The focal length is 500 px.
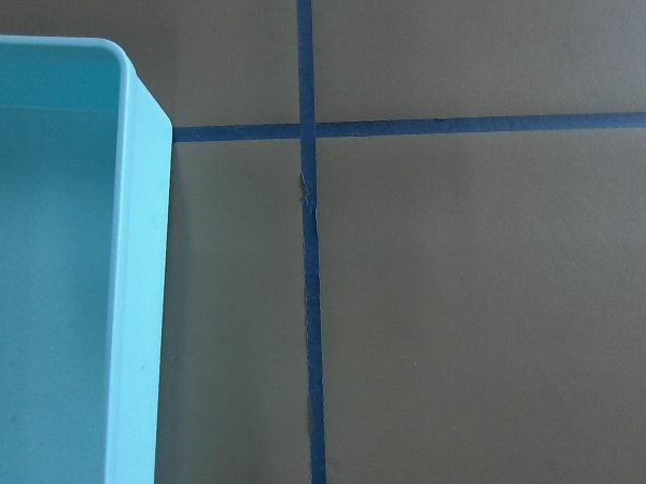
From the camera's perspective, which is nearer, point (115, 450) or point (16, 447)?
point (115, 450)

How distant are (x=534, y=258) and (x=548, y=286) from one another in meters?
0.022

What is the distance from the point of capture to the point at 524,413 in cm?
34.6

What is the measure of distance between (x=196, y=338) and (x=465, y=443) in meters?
0.201

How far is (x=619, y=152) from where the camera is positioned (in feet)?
1.136

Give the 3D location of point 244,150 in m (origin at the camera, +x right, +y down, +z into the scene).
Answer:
(-0.054, -0.064, 0.343)

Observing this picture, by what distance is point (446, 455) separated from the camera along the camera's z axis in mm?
346

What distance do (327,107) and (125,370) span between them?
21.0cm

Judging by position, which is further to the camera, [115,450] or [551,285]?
[551,285]

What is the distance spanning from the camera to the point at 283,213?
34.4 centimetres

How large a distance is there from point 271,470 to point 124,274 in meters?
0.184

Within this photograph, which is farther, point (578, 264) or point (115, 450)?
point (578, 264)

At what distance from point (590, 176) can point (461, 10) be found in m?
0.147

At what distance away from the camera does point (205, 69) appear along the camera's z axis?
34.2 cm

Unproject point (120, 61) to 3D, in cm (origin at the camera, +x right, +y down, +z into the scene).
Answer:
(-9.7, -8.6, 23.6)

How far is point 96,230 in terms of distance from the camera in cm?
33.8

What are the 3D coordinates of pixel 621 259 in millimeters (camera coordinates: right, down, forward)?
(209, 12, 347)

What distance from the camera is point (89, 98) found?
314 millimetres

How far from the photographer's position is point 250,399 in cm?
34.4

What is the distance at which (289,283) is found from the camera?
344 mm

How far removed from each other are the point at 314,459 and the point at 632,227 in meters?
0.275
